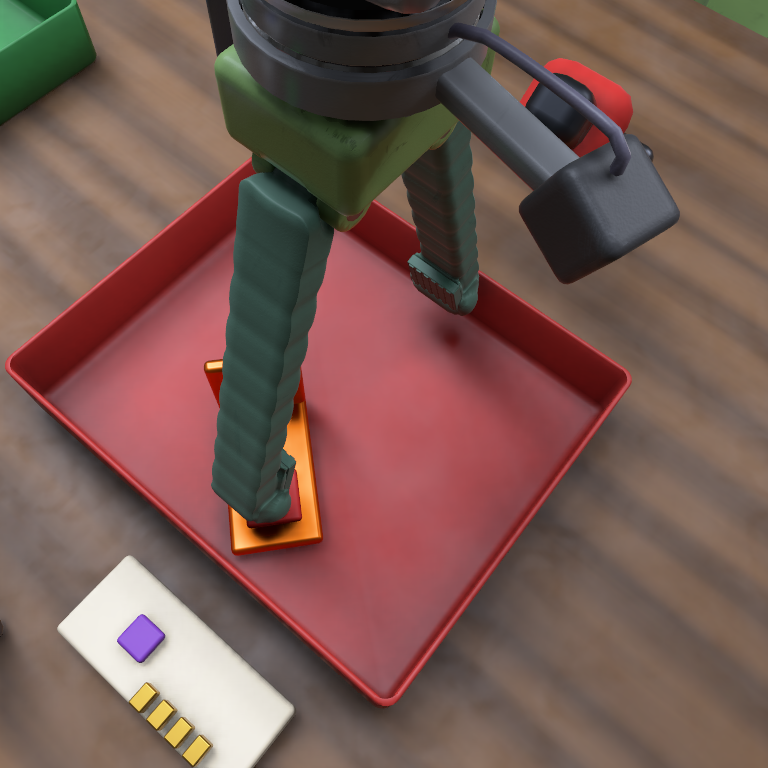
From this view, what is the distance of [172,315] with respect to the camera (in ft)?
1.493

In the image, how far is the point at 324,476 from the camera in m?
0.413

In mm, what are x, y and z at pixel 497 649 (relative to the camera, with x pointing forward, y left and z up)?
(379, -60, -141)

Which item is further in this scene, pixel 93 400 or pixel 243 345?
pixel 93 400

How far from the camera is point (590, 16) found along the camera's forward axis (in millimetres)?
600

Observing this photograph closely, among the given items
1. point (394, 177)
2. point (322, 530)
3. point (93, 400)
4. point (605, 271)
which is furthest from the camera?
point (605, 271)

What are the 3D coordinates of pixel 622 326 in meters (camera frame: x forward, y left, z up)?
(0.469, -0.156, 0.038)

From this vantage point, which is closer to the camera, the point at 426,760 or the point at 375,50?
the point at 375,50

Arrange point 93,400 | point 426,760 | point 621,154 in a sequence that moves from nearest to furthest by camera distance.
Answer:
point 621,154 → point 426,760 → point 93,400

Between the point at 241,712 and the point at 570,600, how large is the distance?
18.2 cm

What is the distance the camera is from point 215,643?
361 millimetres

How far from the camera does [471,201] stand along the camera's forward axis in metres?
0.319

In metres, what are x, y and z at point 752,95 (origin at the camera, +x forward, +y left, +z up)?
(0.567, -0.292, 0.229)

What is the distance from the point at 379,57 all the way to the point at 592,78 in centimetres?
22.6

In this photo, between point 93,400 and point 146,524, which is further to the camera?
point 93,400

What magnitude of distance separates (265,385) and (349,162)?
0.368 ft

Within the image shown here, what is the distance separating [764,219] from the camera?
0.513 m

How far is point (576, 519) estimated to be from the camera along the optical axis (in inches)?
16.21

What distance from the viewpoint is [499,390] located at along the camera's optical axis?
0.442 metres

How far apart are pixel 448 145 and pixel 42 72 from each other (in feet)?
1.317

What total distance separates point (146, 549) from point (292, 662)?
10.1cm

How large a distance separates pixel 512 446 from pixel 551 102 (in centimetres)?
19.2

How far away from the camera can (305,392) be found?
0.436 m
